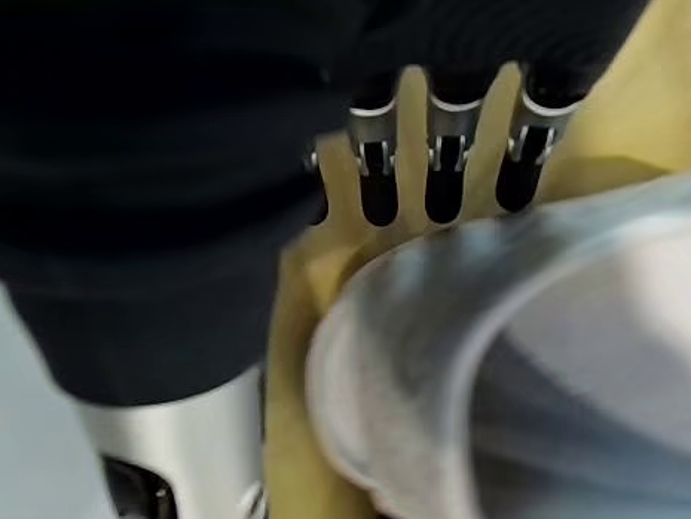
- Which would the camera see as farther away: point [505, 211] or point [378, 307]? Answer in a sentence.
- My answer is point [505, 211].
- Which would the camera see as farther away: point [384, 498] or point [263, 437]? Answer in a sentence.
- My answer is point [384, 498].
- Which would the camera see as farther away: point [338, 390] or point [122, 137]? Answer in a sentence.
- My answer is point [338, 390].
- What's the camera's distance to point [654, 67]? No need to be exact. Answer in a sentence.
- I'd estimate 17 centimeters.
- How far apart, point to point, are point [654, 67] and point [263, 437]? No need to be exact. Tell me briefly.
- Around 18 centimeters, point to point.
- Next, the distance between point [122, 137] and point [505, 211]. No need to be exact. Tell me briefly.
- Approximately 15 centimeters.
